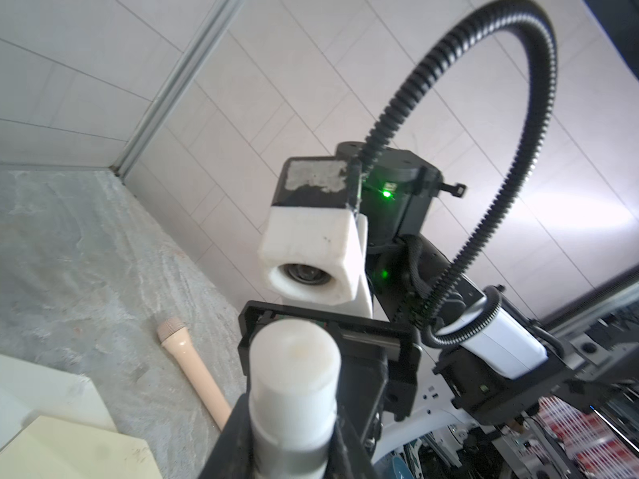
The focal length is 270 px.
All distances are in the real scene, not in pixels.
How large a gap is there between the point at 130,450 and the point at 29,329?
0.203 meters

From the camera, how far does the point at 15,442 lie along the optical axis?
228 millimetres

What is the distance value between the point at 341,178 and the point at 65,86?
623 millimetres

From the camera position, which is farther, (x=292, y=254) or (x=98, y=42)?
(x=98, y=42)

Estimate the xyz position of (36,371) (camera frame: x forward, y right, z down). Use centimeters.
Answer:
(26.4, -33.4, 14.5)

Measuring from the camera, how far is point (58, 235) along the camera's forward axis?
413mm

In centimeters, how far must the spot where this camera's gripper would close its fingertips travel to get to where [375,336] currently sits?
7.3

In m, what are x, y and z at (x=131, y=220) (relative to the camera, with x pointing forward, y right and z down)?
(0.582, -0.448, -0.043)

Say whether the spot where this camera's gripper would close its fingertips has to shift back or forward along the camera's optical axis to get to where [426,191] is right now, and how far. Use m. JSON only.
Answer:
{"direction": "forward", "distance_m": 0.102}

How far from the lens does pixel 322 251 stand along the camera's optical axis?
0.086 metres

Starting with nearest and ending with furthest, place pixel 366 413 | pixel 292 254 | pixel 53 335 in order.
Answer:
1. pixel 292 254
2. pixel 366 413
3. pixel 53 335

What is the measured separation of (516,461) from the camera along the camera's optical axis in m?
0.709

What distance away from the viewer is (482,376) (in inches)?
14.85

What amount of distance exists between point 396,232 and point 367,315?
6.1 cm

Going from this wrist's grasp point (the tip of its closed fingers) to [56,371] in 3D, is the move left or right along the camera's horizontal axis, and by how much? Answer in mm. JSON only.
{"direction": "left", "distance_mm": 302}

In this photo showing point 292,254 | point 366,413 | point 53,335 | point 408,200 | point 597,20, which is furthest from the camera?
point 597,20

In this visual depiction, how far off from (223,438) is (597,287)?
911mm

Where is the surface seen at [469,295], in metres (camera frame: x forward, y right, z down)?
(0.278, 0.141, 0.052)

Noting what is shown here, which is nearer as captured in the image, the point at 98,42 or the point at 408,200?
the point at 408,200

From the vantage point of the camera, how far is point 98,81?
19.09 inches

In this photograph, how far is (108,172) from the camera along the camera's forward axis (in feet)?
2.060

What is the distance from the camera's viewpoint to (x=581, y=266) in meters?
0.695

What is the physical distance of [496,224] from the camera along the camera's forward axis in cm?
13.6

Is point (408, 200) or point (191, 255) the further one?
point (191, 255)

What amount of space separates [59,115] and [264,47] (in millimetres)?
450

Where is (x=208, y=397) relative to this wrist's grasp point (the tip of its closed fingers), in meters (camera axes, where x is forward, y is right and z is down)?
(0.343, -0.181, 0.203)
